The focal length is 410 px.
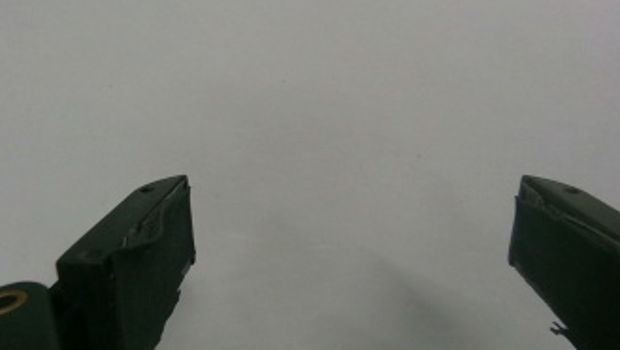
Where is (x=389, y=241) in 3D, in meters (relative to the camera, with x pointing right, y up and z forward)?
(0.025, -0.021, 0.131)

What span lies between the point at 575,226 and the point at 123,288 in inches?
3.08

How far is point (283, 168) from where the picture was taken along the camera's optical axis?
141mm

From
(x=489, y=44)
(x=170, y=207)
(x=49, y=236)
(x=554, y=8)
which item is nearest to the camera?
(x=170, y=207)

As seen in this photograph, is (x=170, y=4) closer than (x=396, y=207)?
No

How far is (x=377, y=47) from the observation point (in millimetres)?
180

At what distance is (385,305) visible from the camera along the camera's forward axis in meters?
0.119

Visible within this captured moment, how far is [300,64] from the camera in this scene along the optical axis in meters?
0.168

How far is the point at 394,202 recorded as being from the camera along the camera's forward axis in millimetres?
139

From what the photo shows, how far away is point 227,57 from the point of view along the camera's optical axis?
0.165 metres

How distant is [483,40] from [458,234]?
0.108 m

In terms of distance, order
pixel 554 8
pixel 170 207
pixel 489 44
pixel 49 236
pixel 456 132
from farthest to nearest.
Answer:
pixel 554 8 → pixel 489 44 → pixel 456 132 → pixel 49 236 → pixel 170 207

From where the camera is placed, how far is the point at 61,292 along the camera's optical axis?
64mm

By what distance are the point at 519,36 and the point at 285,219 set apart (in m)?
0.154

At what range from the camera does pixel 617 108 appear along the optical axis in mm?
180

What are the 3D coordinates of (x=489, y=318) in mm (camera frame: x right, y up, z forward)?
(53, -43, 121)

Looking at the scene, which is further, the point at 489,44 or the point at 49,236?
the point at 489,44

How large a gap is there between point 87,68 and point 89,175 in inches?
1.89

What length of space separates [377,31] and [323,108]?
0.184 ft

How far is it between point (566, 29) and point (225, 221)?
20.0 centimetres

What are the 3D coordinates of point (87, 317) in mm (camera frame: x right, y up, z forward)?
(-35, -22, 64)

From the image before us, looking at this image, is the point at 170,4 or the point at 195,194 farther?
the point at 170,4

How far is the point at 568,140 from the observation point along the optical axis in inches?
6.52
